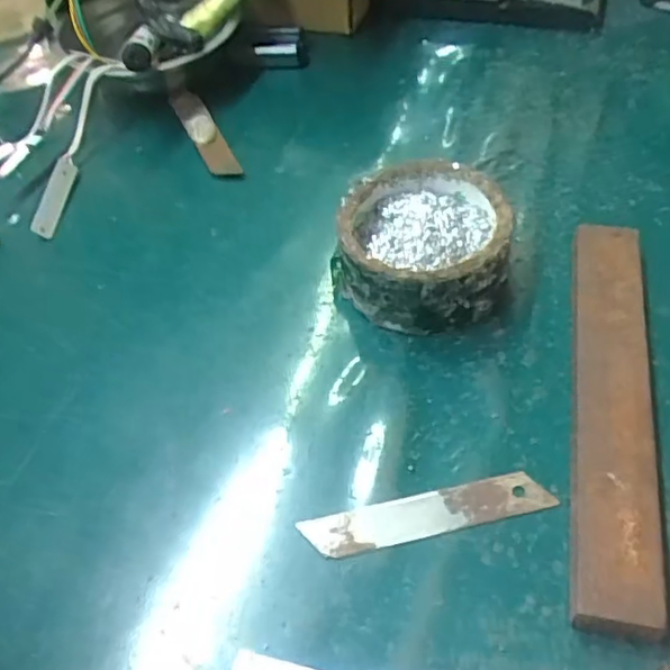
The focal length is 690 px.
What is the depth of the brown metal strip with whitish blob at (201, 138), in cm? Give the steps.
Edges: (179, 90), (229, 177)
Real size ~ 6.5 cm
Apparent size = sqrt((229 - 179)**2 + (177 - 90)**2) = 100 px
Distance from the camera = focal length * real size / apparent size = 690 * 6.5 / 100 = 44.9 cm
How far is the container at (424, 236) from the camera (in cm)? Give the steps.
Edges: (336, 249), (511, 248)
Real size ~ 8.7 cm
Apparent size = sqrt((511 - 336)**2 + (249 - 248)**2) = 175 px
Distance from the camera = focal length * real size / apparent size = 690 * 8.7 / 175 = 34.3 cm
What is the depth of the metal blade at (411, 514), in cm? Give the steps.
Edges: (308, 542), (544, 489)
Real size ~ 9.8 cm
Apparent size = sqrt((544 - 308)**2 + (542 - 489)**2) = 242 px
Distance from the camera = focal length * real size / apparent size = 690 * 9.8 / 242 = 27.9 cm
